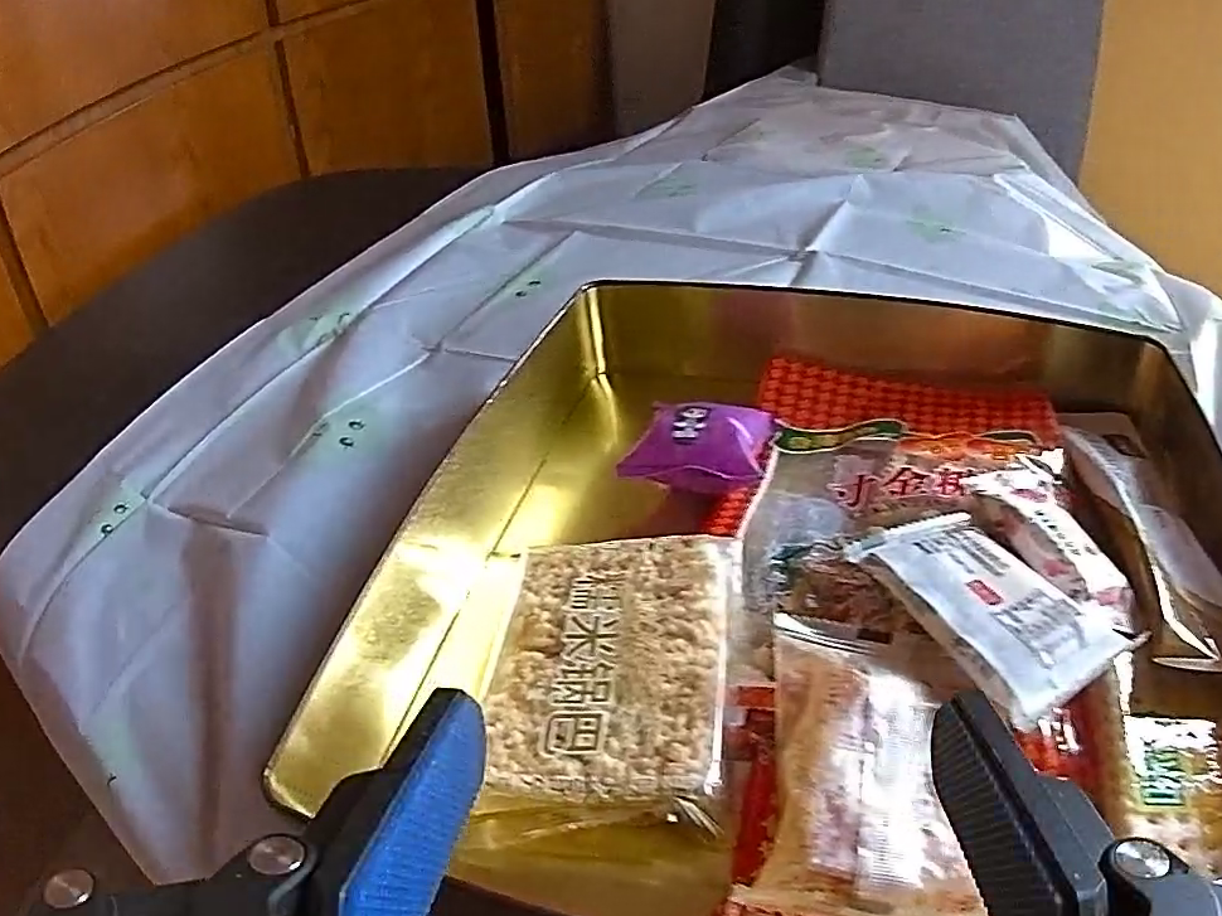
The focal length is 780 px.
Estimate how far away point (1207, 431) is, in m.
0.25
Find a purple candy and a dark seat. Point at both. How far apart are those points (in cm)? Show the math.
Purple candy: pixel (701, 437), depth ≈ 28.7 cm
Dark seat: pixel (146, 318), depth ≈ 49.8 cm
Difference across the image ≈ 46.7 cm
Depth difference = 49.8 - 28.7 = 21.1 cm
Straight-line distance = sqrt(difference across the image^2 + depth difference^2) = sqrt(46.7^2 + 21.1^2) = 51.2 cm
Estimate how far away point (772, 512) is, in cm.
29.3
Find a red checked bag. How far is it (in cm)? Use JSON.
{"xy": [915, 425], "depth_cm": 32.6}
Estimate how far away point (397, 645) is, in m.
0.23
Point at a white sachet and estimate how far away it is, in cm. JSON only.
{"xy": [1003, 609], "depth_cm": 20.1}
